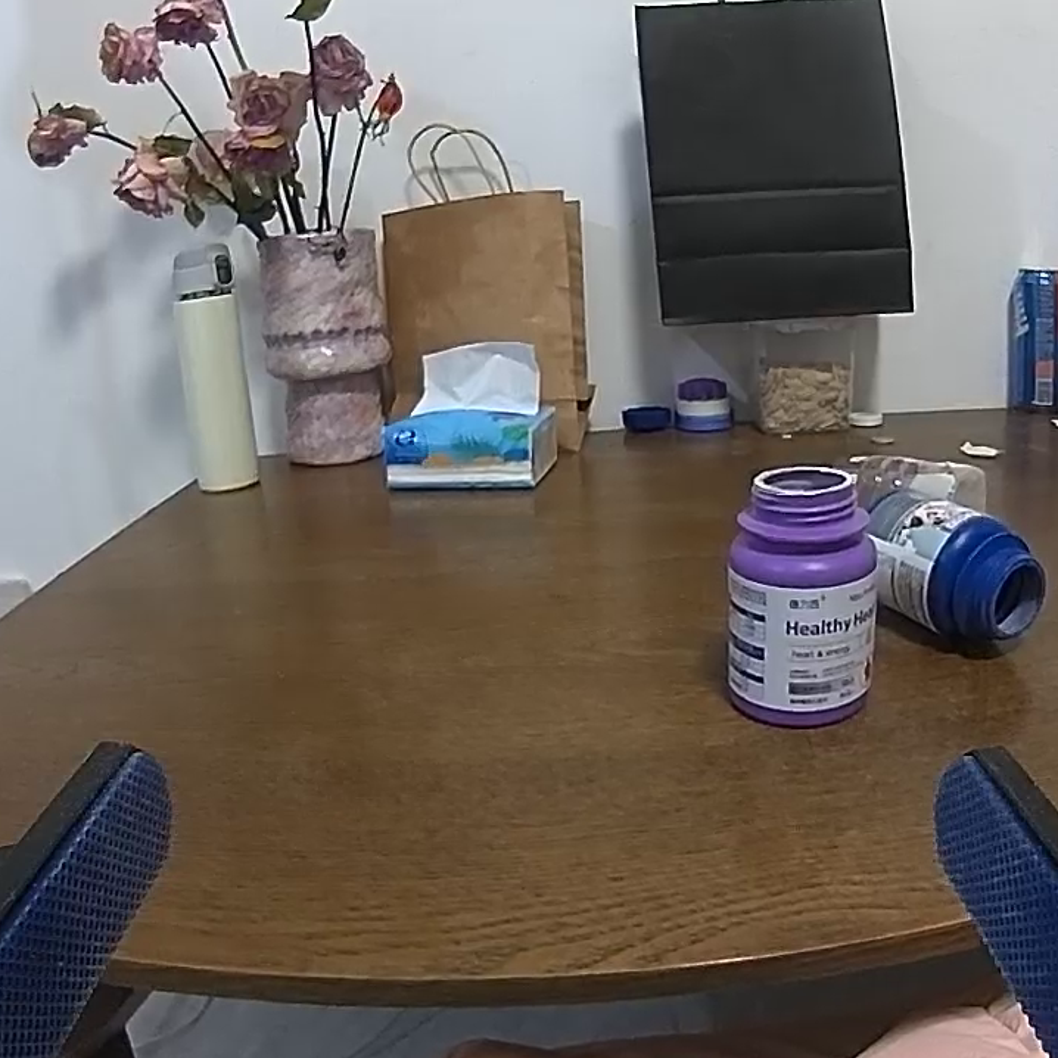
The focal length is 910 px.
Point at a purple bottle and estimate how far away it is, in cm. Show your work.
Position in the image: (805, 556)
Edges: (730, 596), (876, 596)
Apparent size = 876 - 730 = 146 px
Actual size ≈ 6.1 cm
Distance = focal length × actual size / apparent size = 910 × 6.1 / 146 = 38.0 cm
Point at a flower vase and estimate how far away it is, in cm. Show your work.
Position in the image: (321, 296)
Edges: (266, 352), (388, 342)
Apparent size = √((388 - 266)² + (352 - 342)²) = 122 px
Actual size ≈ 12.7 cm
Distance = focal length × actual size / apparent size = 910 × 12.7 / 122 = 94.7 cm
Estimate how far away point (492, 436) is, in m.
0.773
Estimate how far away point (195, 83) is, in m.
0.923
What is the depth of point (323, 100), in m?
0.775
